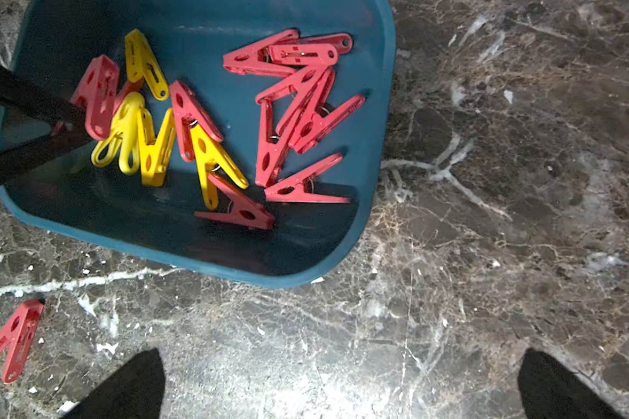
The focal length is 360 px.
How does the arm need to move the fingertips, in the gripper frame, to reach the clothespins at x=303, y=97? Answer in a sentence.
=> Reaching the clothespins at x=303, y=97 means the fingers travel 26 mm left, 15 mm up and 172 mm forward.
